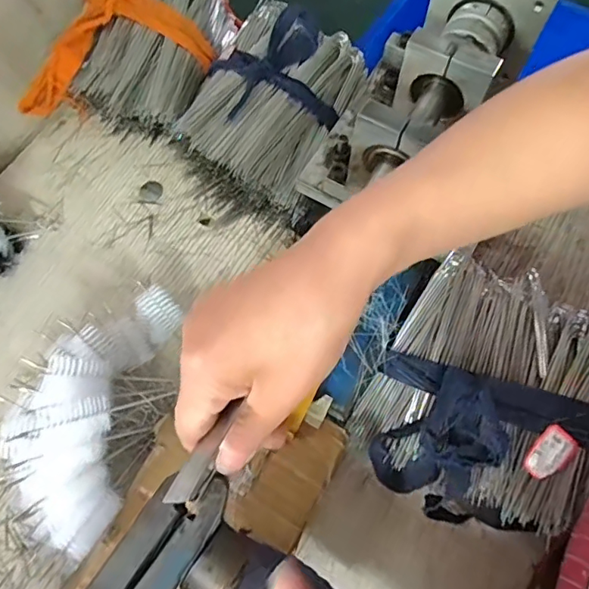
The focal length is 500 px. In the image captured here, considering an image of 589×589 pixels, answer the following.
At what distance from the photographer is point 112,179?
0.500 meters

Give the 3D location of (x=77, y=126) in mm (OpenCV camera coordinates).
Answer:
(-229, -178, 520)

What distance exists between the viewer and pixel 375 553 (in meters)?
0.380

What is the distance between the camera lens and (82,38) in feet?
1.443

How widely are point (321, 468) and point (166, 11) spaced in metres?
0.403

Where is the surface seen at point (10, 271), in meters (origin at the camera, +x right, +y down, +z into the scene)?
(-0.261, -0.021, 0.458)

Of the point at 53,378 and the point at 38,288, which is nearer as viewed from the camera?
the point at 53,378

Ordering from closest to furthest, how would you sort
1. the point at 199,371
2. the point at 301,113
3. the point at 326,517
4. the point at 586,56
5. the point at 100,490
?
the point at 199,371 < the point at 586,56 < the point at 100,490 < the point at 326,517 < the point at 301,113

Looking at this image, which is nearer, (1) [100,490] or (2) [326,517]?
(1) [100,490]

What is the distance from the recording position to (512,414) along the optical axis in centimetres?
35.3

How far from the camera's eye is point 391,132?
0.983 ft

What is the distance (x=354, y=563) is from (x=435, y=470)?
0.317 ft

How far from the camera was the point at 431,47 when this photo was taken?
31.9cm

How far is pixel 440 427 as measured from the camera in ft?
1.142

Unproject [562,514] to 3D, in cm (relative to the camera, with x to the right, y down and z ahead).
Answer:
(17.7, 14.5, 34.2)

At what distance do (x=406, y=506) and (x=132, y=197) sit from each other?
1.213 feet

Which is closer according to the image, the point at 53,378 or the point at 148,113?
the point at 53,378

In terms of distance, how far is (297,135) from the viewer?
0.424m

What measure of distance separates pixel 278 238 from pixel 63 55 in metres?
0.254

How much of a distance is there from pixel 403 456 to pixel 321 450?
0.200ft

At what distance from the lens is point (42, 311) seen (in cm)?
44.5

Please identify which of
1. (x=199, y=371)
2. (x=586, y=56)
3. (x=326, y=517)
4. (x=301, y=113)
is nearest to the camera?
(x=199, y=371)

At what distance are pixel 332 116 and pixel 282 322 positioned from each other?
27.0 centimetres
